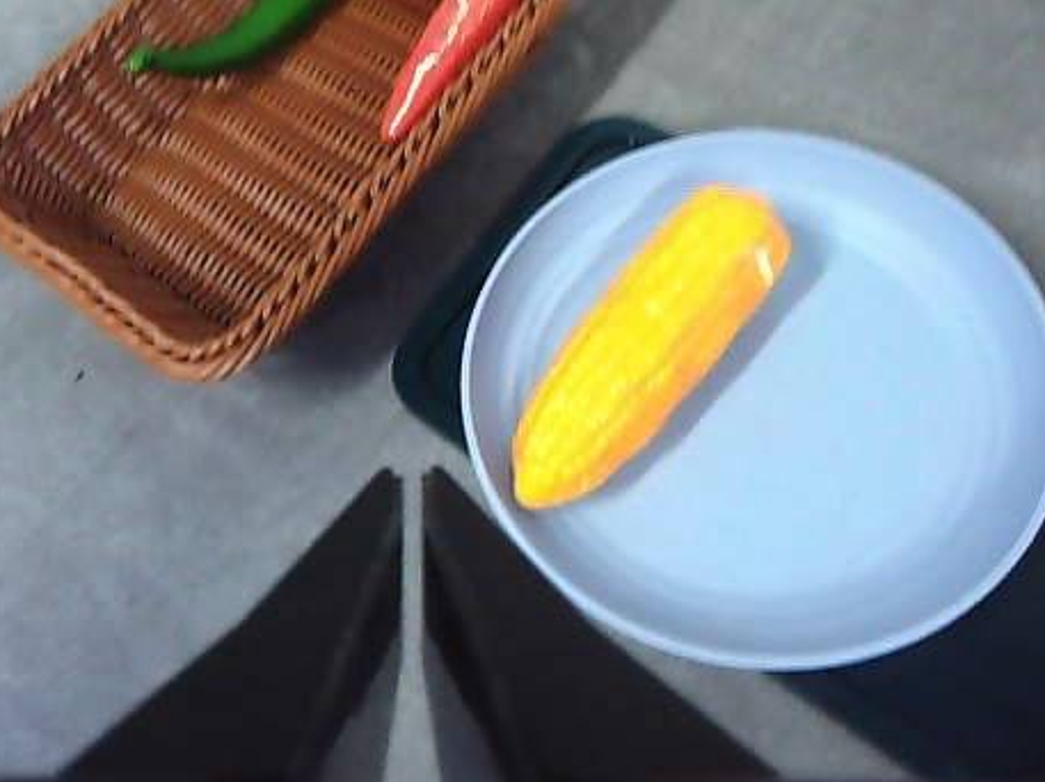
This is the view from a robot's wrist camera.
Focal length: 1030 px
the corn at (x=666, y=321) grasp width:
4.3 centimetres
